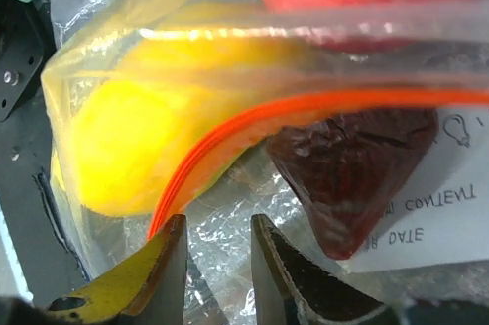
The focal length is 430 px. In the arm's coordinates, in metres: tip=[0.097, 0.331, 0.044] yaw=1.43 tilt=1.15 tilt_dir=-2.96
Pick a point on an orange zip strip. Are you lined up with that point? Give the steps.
Orange zip strip: at (420, 98)
Where the gripper would land if it went straight down: (270, 225)
Gap right in the picture ≈ 0.063 m
Gap up in the picture ≈ 0.040 m
Picture right, in the arm's axes = (cos(yaw), sin(yaw)) = (cos(1.43), sin(1.43)) = (0.140, 0.990)
Picture up, in the arm's axes = (-sin(yaw), cos(yaw)) = (-0.990, 0.140)
Move = gap right × picture right + gap up × picture up = 0.063 × (0.140, 0.990) + 0.040 × (-0.990, 0.140) = (-0.031, 0.068) m
Goal = tip + move = (0.097, 0.331) + (-0.031, 0.068) = (0.066, 0.399) m
Length of the move = √((-0.031)² + 0.068²) = 0.075 m
Lined up (within 0.02 m)? 0.075 ≥ 0.02, so no
